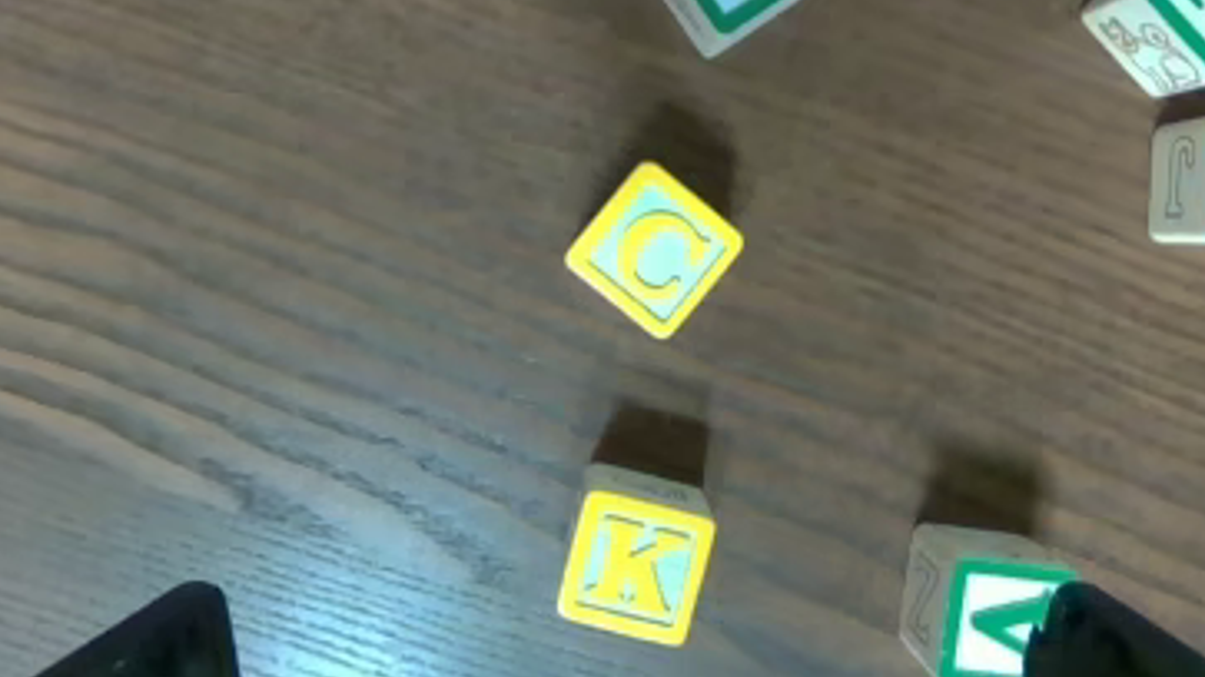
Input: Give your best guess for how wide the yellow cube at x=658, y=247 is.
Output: 0.029 m
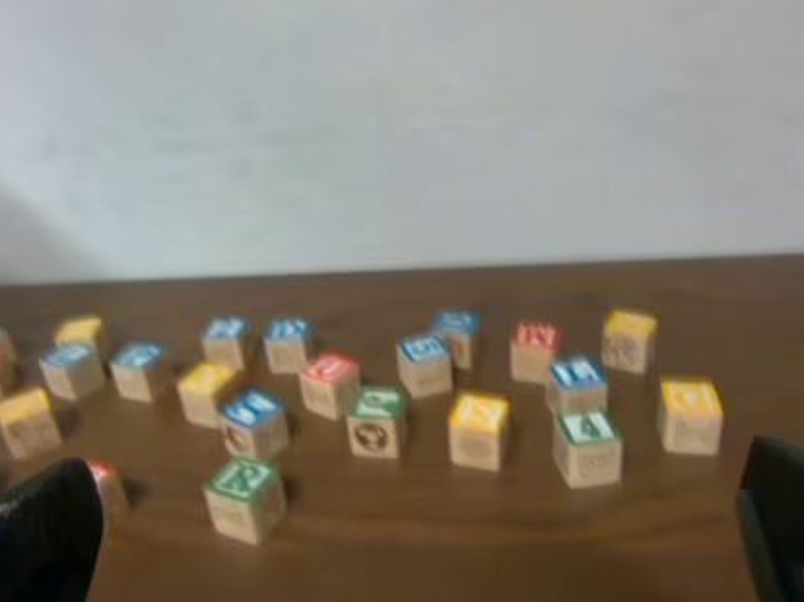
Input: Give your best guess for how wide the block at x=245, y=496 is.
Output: 0.041 m
